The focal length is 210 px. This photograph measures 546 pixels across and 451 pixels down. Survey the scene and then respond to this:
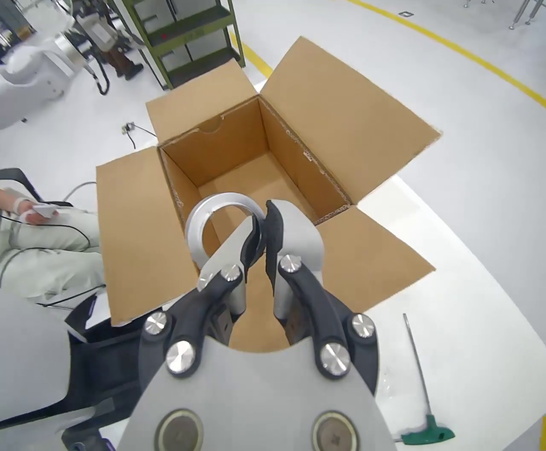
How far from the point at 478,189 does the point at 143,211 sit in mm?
1550

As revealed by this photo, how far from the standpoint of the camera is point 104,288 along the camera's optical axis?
2.433 feet

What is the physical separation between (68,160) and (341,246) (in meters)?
2.369

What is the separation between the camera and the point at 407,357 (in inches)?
12.39

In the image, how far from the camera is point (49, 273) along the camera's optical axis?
603 mm

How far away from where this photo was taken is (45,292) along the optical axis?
0.596 m

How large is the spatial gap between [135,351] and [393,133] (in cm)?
89.2

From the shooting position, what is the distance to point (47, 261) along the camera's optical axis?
618mm

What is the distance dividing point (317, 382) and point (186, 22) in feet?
6.947

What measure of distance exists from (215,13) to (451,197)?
2.001 m

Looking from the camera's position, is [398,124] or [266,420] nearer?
[266,420]

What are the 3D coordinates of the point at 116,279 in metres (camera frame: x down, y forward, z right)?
(0.084, 0.278, -0.206)

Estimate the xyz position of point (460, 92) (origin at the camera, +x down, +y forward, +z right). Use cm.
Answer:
(-94.3, 134.3, 147.2)

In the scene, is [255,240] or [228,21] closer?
[255,240]

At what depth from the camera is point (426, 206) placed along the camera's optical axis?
40.3 centimetres

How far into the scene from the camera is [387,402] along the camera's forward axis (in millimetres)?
297

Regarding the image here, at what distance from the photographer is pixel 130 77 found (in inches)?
83.19

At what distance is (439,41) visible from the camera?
1.652m

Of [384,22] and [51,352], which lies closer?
[51,352]

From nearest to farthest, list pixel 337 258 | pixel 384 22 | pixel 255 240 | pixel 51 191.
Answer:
pixel 255 240 → pixel 337 258 → pixel 51 191 → pixel 384 22

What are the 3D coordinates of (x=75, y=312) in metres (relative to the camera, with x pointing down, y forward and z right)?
(0.346, 0.709, -0.691)

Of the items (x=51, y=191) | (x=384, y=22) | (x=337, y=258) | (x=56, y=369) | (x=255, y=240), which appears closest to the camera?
(x=255, y=240)

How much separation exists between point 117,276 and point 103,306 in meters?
0.604
